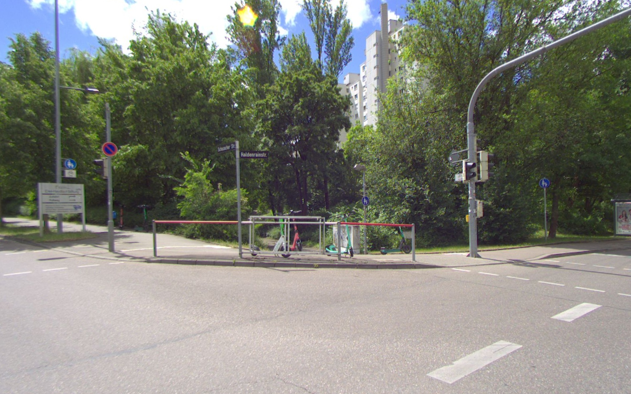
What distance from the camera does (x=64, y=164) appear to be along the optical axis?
633 inches

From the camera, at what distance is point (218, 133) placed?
78.1 ft

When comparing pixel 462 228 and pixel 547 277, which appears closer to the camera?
pixel 547 277

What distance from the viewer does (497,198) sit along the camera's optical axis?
61.4 feet

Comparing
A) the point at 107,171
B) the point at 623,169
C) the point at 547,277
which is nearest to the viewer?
the point at 547,277

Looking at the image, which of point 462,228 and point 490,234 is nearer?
point 490,234

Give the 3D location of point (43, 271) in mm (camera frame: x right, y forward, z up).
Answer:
(-6034, 8788, -1589)

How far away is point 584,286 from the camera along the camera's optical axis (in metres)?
7.51

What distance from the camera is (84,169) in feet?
62.3

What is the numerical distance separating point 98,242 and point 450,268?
12050 millimetres

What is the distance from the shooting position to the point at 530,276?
857cm

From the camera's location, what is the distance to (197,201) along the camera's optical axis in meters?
18.4

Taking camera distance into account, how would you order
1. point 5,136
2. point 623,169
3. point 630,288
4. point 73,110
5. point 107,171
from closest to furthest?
point 630,288 < point 5,136 < point 73,110 < point 623,169 < point 107,171

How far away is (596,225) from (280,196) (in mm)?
25054

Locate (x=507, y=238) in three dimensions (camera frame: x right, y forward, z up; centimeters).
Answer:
(885, 1820, -184)

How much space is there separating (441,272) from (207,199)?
1221cm

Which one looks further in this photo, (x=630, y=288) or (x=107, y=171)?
(x=107, y=171)

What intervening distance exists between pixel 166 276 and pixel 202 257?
192cm

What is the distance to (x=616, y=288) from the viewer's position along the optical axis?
291 inches

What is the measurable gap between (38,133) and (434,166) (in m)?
18.5

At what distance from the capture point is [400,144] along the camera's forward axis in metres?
20.1

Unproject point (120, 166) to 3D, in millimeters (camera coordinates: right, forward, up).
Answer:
(-10153, 20791, 1556)

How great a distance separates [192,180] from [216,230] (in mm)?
2571
